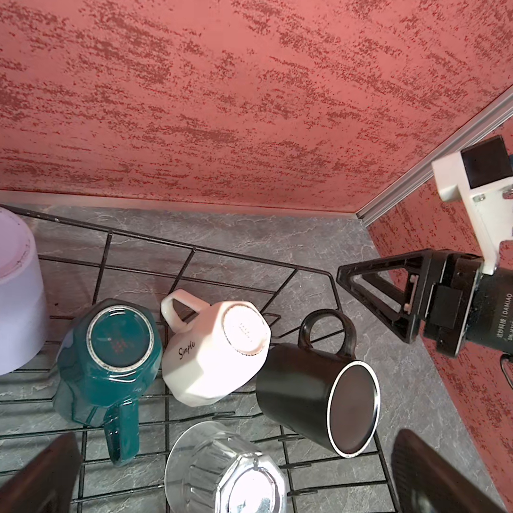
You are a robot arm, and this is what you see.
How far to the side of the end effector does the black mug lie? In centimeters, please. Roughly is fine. 8 centimetres to the right
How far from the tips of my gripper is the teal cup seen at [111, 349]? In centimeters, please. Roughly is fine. around 16 centimetres
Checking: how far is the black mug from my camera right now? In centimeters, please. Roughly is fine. around 28 centimetres
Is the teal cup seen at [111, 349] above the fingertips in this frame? yes
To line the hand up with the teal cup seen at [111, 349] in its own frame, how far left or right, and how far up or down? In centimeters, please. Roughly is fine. 8 centimetres to the left and 6 centimetres down
